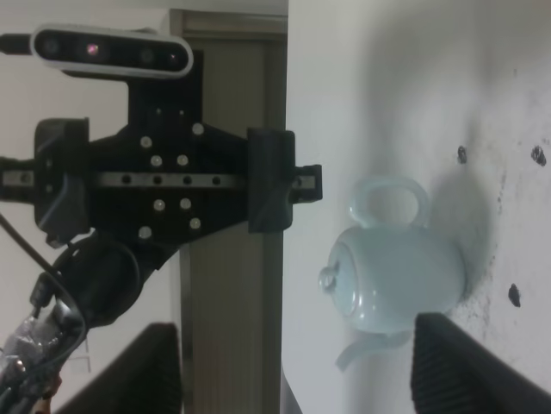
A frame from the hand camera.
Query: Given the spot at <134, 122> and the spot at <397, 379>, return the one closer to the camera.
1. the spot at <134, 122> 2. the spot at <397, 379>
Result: 1
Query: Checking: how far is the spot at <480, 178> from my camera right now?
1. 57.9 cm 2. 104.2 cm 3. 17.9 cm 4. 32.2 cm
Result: 4
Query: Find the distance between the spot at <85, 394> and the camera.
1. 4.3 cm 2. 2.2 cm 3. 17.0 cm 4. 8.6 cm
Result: 4
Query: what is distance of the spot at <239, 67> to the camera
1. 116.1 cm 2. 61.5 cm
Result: 1
